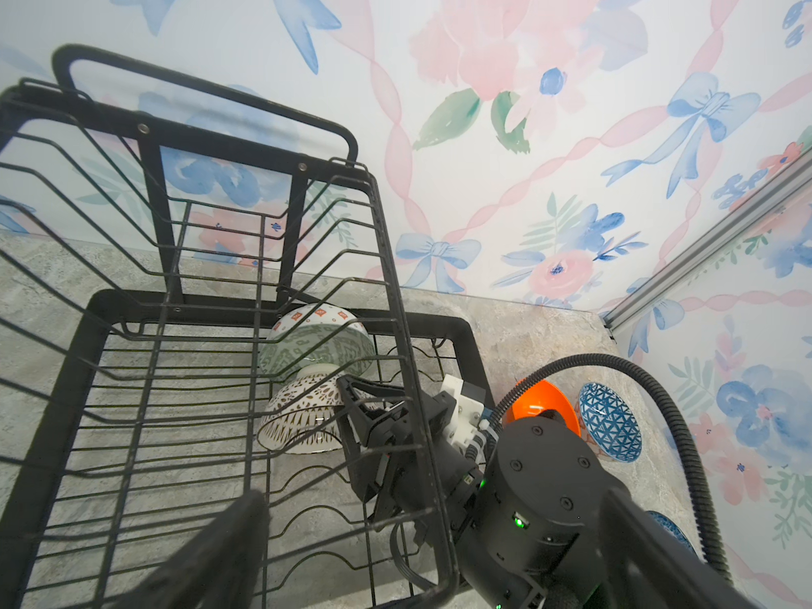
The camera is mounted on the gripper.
Input: The green bowl at (x=318, y=342) — how far ahead of the fingertips along the approach axis?
Output: 23.5 cm.
Input: left shift needed to align gripper with the green bowl at (x=318, y=342)?
Output: Yes.
